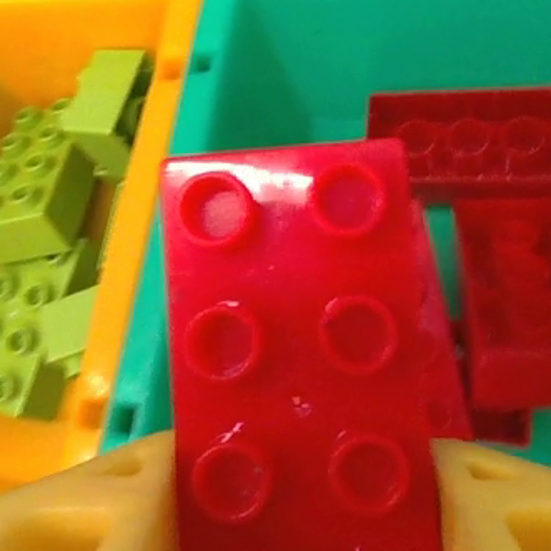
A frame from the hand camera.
| jaw tips to the green bin at <436, 17> forward along the tool axis | 10.6 centimetres |
| distance from fingertips to the long red brick at <307, 350> | 2.4 centimetres |
| gripper lateral delta to the green bin at <436, 17> | Right by 3.4 centimetres |
| hand-cam up/down offset from the gripper's centerline to the green bin at <436, 17> | Up by 4.7 centimetres |
